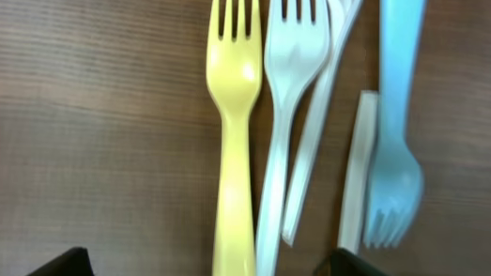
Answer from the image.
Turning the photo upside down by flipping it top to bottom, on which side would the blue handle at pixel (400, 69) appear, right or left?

Right

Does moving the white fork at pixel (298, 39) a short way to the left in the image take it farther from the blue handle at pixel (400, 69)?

Yes

